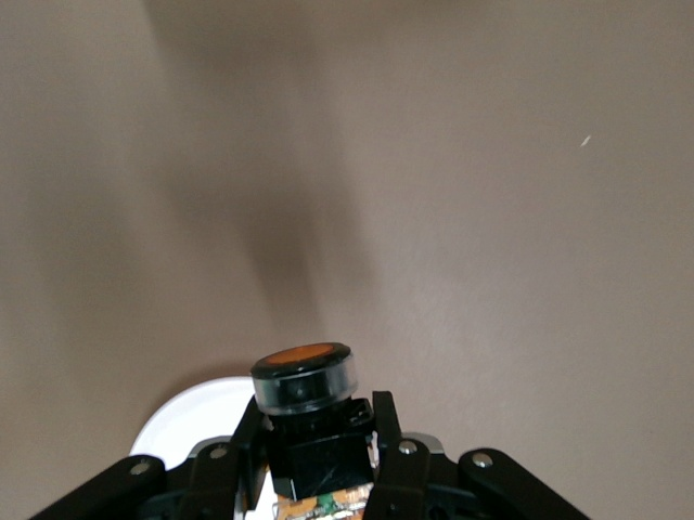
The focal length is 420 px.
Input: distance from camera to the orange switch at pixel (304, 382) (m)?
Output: 0.126 meters.
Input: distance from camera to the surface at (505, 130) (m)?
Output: 0.300 meters.
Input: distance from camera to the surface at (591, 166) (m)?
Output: 0.300 meters.
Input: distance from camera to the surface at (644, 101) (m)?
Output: 0.296 meters.
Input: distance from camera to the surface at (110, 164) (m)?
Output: 0.311 meters.
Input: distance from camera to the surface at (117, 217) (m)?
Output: 0.313 meters.
